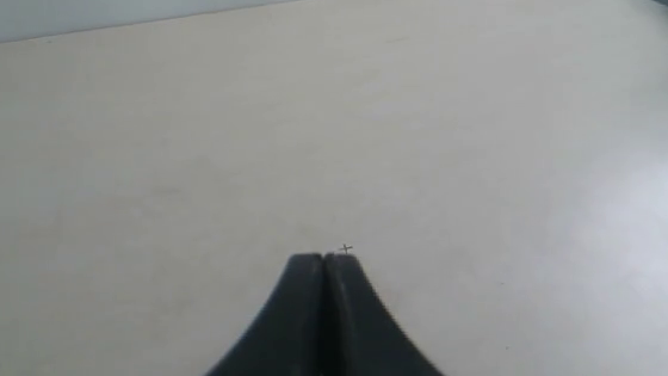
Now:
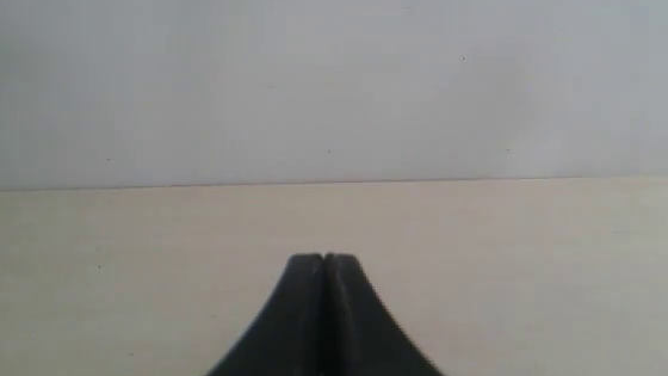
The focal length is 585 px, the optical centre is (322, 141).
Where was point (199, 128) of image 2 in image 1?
out of view
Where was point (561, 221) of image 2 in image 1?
[333, 42]
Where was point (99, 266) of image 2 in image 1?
out of view
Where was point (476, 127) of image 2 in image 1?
out of view
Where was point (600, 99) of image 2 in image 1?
out of view
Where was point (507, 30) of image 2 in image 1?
out of view
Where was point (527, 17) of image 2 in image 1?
out of view
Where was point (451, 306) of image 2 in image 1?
[217, 150]
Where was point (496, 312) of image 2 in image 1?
[265, 147]
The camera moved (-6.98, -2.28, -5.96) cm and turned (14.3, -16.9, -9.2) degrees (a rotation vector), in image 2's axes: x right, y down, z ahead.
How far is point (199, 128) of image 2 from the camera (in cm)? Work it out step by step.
Same point in image 1: out of view, so can't triangulate
Estimated depth: about 66.3 cm
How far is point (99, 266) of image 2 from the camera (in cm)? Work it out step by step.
Same point in image 1: out of view, so can't triangulate
Estimated depth: about 52.4 cm
